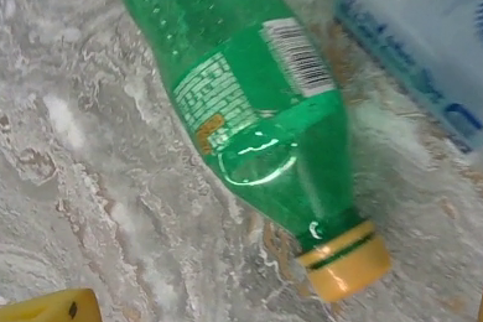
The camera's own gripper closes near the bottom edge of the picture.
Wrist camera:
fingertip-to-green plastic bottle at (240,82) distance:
8.5 cm
